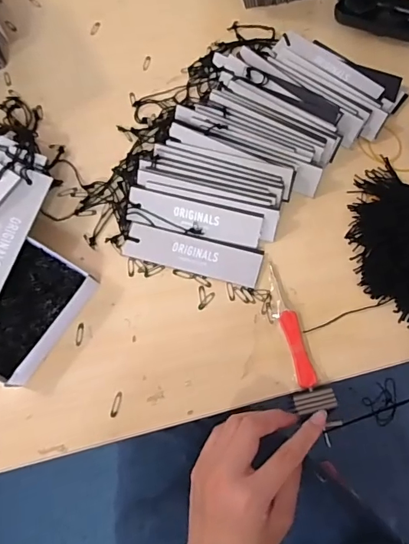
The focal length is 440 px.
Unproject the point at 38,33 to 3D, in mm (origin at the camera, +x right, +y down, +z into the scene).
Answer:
(-183, -273, 516)

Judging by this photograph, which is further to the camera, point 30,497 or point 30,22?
point 30,497

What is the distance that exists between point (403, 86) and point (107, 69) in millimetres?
327

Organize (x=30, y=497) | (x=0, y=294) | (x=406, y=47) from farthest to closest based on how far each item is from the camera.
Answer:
(x=30, y=497), (x=406, y=47), (x=0, y=294)

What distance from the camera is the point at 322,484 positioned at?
1.757 ft

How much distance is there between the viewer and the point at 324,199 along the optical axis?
0.41 meters

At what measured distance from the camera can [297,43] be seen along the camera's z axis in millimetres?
448

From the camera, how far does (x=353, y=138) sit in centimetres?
41.8

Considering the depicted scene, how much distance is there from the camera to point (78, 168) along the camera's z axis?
458 millimetres

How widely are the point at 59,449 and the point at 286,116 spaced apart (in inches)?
13.89

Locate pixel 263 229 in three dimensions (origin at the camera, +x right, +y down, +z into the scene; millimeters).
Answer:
(58, -40, 401)

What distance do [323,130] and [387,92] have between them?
9.1cm

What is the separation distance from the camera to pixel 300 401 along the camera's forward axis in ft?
1.18

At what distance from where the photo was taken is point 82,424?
0.39 metres

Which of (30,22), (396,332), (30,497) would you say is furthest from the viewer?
(30,497)

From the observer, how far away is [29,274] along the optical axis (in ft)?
1.35

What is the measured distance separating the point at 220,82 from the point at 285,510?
387 mm

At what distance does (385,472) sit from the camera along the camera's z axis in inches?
39.10

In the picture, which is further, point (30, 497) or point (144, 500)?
point (30, 497)

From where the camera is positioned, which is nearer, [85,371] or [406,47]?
[85,371]

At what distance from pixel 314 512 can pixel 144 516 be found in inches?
7.46

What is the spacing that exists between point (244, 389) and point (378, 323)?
0.423ft

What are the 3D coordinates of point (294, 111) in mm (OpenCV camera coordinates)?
(91, -161, 417)
